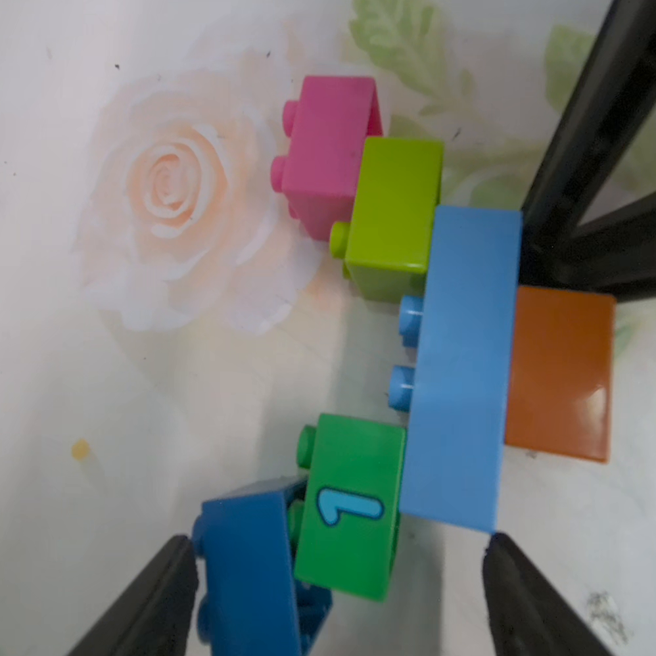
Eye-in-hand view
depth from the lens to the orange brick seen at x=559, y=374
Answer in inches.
3.6 inches, roughly.
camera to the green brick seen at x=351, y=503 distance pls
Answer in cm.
Somewhere near 9.3 centimeters.
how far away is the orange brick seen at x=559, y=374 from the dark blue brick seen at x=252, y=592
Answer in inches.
About 3.1 inches, straight-line.
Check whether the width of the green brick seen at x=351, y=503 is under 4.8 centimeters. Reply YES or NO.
YES.
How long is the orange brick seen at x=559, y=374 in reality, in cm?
Best guess, 3.2 centimeters.
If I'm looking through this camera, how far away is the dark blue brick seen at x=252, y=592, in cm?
I'd say 9.4 centimeters.
